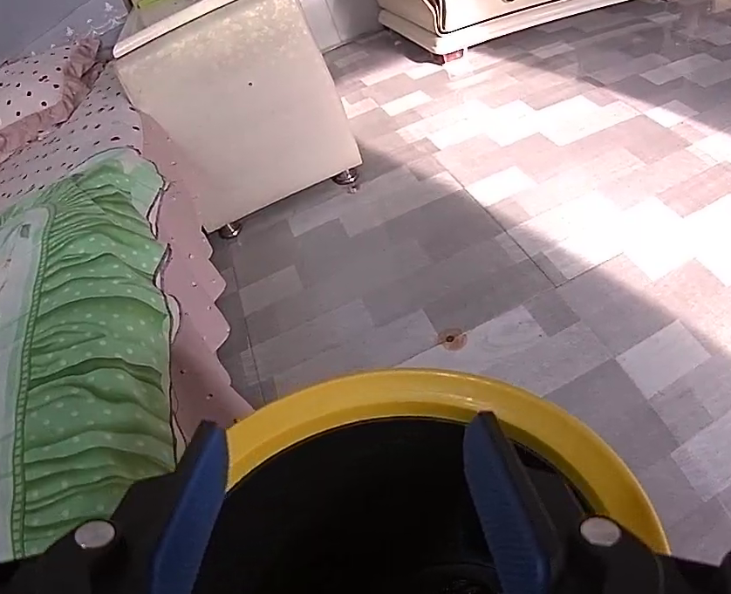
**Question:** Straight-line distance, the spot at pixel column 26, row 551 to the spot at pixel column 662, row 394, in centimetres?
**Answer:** About 87.4 centimetres apart.

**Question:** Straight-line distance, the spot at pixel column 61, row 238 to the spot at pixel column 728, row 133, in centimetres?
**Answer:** About 152.5 centimetres apart.

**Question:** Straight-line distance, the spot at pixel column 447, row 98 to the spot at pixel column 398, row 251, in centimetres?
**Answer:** About 72.9 centimetres apart.

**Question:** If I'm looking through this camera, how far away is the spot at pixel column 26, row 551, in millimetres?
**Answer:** Estimated at 300 millimetres.

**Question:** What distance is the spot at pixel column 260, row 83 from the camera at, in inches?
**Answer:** About 46.6 inches.

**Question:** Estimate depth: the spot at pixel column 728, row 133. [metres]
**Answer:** 1.160 metres.

